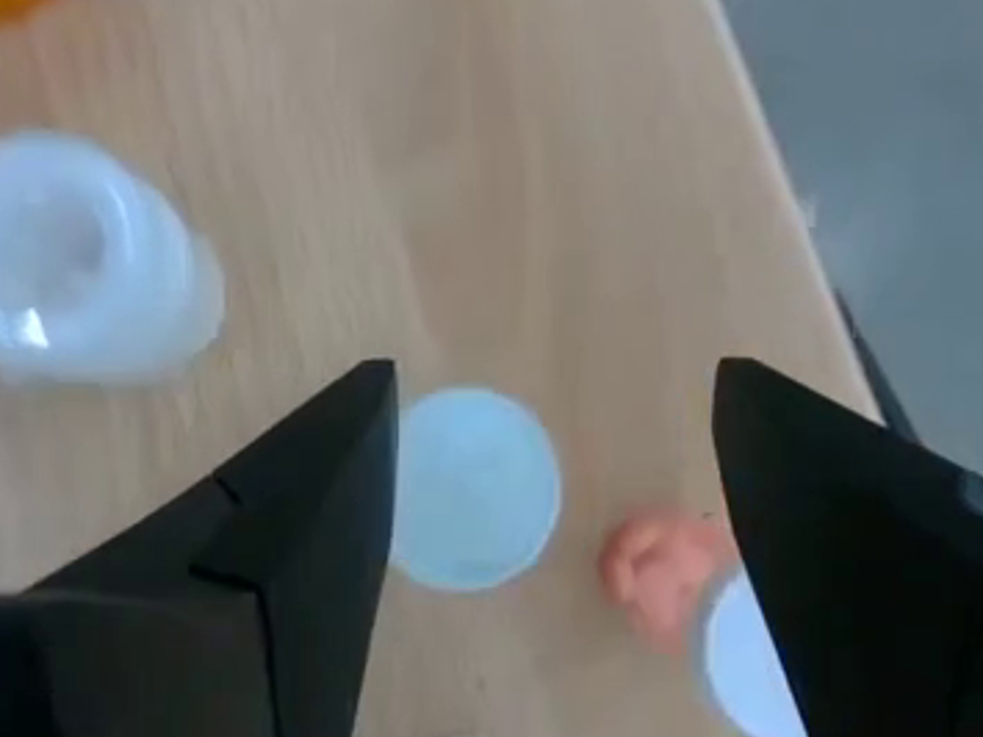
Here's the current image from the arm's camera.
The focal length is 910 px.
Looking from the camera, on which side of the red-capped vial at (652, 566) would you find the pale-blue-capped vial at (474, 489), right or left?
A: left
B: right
A
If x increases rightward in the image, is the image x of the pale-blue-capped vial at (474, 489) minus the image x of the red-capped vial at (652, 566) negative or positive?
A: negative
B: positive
A
